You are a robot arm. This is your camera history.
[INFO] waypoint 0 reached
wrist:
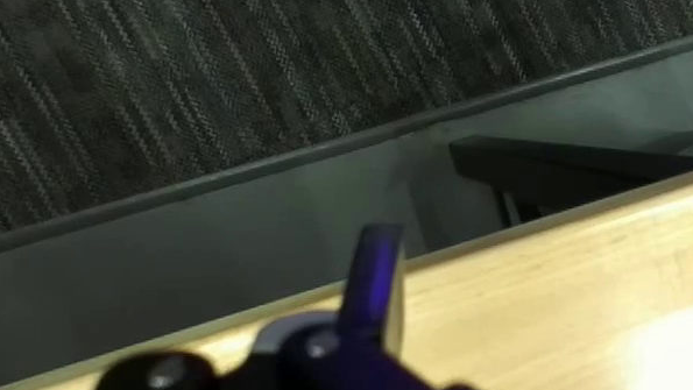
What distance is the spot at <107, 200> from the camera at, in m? 1.34
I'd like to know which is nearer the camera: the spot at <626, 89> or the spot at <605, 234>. spot at <605, 234>
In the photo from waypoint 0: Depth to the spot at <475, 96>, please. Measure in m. 1.33
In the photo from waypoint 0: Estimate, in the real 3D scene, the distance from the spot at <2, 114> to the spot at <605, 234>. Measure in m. 1.12
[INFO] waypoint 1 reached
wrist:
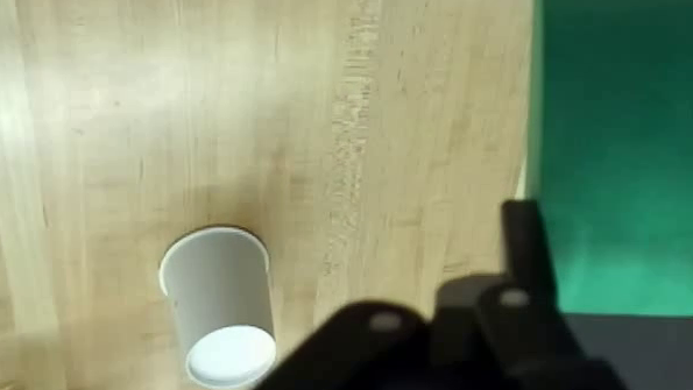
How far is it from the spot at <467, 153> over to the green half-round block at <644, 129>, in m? 0.53
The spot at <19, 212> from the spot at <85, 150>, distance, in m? 0.06
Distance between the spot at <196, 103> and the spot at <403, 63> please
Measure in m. 0.15
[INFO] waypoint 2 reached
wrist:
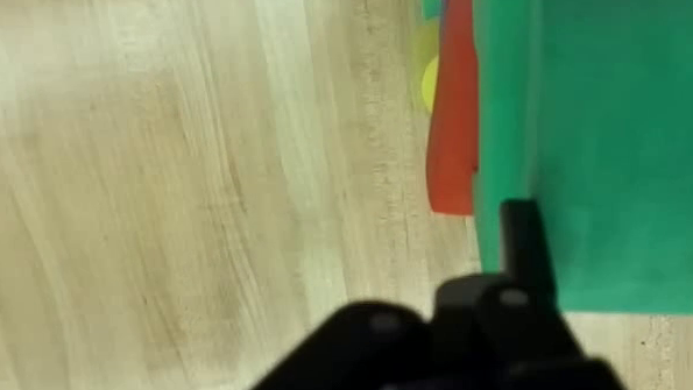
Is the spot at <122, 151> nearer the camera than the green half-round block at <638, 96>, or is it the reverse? green half-round block at <638, 96>
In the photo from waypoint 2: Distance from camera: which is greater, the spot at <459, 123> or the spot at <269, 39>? spot at <269, 39>
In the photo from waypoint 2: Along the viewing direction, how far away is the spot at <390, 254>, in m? 0.56
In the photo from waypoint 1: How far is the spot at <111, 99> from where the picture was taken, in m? 0.57
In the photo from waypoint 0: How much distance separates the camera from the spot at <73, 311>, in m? 1.35
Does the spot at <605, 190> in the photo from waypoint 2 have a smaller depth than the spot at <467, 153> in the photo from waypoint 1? yep
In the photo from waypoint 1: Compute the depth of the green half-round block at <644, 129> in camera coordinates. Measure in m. 0.15
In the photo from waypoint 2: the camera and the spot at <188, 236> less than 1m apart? yep
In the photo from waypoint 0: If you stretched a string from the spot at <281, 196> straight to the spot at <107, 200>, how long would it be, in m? 0.25
